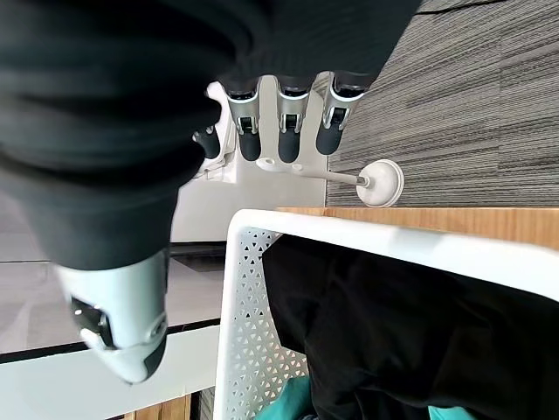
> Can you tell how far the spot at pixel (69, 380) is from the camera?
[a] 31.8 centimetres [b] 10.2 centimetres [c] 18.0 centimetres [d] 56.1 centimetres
[a]
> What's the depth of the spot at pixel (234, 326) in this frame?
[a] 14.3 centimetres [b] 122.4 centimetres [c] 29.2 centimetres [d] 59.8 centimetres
[c]
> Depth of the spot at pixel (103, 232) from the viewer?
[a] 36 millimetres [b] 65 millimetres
[b]
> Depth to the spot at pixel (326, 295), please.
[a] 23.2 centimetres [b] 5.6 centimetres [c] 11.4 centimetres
[a]
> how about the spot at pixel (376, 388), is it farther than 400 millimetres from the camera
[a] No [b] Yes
[a]
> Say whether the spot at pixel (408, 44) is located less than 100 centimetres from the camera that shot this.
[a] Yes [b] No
[a]
